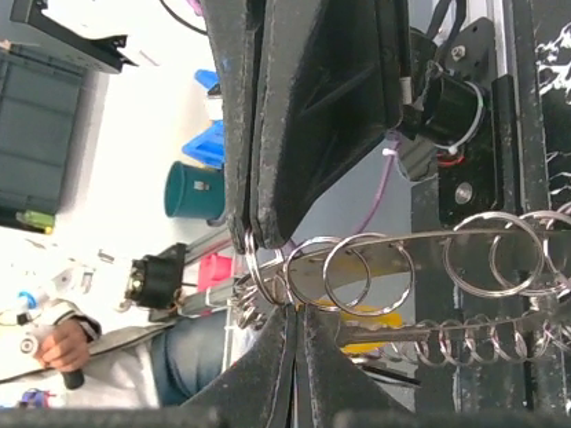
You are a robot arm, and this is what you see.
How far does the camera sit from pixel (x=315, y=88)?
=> Estimated at 0.161 metres.
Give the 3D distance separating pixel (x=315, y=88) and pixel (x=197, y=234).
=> Roughly 2.353 metres.
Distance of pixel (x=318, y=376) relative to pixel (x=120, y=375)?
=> Somewhere around 1.095 metres.
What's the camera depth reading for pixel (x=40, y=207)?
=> Depth: 2.173 metres.
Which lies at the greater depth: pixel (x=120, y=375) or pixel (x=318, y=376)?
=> Pixel (x=120, y=375) is further away.
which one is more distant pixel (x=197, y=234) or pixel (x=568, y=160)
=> Pixel (x=197, y=234).
